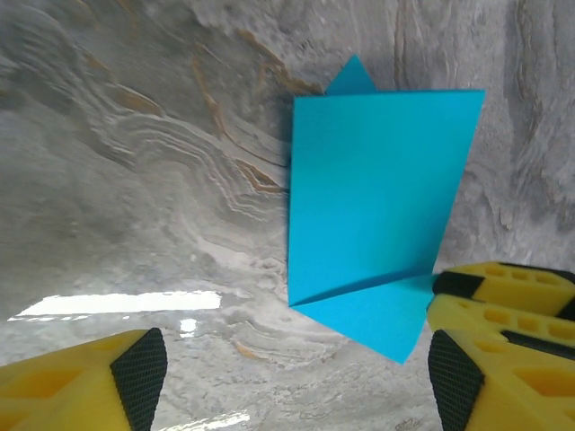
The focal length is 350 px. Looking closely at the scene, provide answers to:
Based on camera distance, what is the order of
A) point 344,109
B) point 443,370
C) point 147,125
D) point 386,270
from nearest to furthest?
point 443,370 < point 147,125 < point 344,109 < point 386,270

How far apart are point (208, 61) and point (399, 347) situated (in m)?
0.205

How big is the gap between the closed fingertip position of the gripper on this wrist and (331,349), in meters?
0.119

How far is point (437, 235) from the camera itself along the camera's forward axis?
0.192 m

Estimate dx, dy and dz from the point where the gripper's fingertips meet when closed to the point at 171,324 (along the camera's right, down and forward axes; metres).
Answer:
(-0.047, 0.006, 0.041)

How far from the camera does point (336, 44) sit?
14.1cm

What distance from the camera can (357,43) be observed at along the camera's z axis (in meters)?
0.147

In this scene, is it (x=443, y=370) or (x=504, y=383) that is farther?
(x=443, y=370)

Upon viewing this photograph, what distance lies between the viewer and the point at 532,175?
0.303m

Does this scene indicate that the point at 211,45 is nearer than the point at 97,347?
No

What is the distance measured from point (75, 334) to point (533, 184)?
1.157 feet

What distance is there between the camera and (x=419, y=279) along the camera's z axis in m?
0.203

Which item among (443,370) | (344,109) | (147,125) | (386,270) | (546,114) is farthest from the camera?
(546,114)

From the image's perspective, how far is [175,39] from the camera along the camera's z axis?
105mm

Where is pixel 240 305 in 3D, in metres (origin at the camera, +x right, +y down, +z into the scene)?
(-0.022, 0.039, 0.151)

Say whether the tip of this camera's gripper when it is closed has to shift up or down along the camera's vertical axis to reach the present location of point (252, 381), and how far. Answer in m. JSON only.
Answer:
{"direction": "down", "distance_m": 0.045}

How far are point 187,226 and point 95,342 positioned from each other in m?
0.053

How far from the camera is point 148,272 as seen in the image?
12.2cm

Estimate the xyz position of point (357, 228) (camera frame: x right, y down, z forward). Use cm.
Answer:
(3.1, 0.6, 16.8)

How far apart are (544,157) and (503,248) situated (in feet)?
0.287

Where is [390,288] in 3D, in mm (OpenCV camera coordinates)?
(55, 41, 198)

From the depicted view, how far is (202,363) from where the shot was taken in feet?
0.487

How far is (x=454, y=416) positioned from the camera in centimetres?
8.0

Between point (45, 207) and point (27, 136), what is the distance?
20 millimetres

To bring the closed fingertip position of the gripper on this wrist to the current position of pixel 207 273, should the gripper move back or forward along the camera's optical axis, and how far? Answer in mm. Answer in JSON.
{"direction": "forward", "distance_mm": 44}

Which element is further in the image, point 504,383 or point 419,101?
point 419,101

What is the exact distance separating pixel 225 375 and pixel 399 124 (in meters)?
0.135
